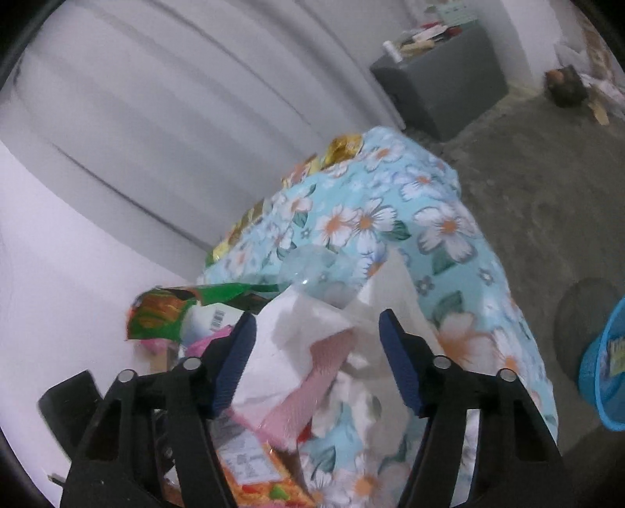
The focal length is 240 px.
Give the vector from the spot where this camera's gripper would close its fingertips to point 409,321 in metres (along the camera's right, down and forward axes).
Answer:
(0.069, 0.009, 0.041)

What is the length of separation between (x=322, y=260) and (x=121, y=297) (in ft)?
4.909

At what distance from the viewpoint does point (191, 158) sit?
1019 mm

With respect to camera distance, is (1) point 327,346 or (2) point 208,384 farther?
(1) point 327,346

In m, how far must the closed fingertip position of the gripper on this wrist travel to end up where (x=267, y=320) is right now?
0.068

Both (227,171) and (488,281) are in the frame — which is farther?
(227,171)

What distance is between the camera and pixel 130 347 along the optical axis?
1086 mm

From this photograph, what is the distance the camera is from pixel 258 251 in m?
0.419

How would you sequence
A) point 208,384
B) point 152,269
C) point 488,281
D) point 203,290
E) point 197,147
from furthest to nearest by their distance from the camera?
point 152,269 > point 197,147 > point 203,290 > point 488,281 > point 208,384

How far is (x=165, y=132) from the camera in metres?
0.879

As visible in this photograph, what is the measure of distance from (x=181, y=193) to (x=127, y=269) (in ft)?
1.960

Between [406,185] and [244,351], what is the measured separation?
0.238m

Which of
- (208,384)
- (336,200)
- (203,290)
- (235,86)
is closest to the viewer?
(208,384)

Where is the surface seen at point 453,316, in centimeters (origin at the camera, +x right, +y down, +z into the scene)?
(10.0, 4.1, 15.5)

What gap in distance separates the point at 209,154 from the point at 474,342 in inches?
48.43

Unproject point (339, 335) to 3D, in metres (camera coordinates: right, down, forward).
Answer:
(0.016, 0.055, 0.171)

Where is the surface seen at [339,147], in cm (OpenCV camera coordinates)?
(3.7, -18.8, 37.0)

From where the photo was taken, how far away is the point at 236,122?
2.986 ft

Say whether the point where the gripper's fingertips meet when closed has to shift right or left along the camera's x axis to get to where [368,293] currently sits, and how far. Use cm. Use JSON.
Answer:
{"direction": "right", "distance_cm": 4.2}

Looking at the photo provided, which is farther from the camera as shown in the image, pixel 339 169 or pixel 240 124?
pixel 240 124

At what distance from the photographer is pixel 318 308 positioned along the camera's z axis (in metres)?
0.180

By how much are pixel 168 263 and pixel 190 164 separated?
67.1 centimetres

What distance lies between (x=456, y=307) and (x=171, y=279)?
1.589 metres

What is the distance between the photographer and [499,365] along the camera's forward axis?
119mm

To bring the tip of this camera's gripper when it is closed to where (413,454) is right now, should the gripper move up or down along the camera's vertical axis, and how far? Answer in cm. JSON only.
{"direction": "down", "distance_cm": 10.0}

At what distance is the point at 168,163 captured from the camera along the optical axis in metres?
1.014

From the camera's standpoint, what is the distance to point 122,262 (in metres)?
1.128
